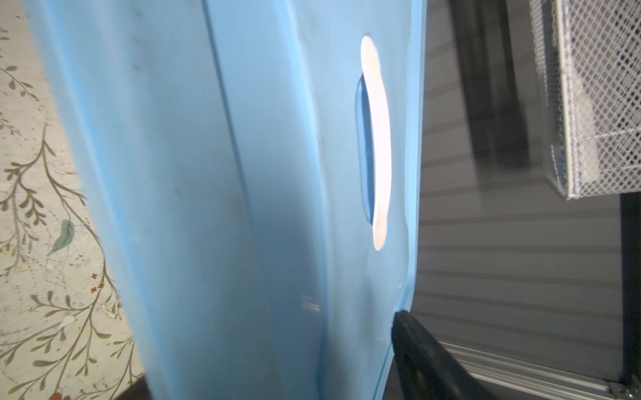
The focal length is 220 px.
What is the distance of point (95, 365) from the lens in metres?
0.190

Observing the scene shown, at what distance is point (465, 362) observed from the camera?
497 millimetres

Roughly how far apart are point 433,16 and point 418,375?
1.464 feet

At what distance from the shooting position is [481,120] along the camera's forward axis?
1.177ft

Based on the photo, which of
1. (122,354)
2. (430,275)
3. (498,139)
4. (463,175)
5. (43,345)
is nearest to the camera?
(43,345)

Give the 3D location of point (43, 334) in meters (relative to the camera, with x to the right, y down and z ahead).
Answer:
(-0.203, 0.101, 0.171)

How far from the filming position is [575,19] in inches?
7.86

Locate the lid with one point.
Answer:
(243, 173)

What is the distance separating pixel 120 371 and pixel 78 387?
2.6 cm

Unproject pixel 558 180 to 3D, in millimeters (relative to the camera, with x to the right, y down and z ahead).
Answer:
(295, -16, 265)

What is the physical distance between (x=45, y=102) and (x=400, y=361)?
0.306 metres

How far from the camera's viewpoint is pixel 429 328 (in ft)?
1.786

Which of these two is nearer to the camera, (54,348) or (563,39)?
(54,348)

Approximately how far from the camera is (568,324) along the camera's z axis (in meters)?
0.387

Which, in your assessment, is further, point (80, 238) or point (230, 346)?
point (80, 238)

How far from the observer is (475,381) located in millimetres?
62

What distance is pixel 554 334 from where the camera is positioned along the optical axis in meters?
0.403

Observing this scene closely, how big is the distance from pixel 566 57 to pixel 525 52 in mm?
134
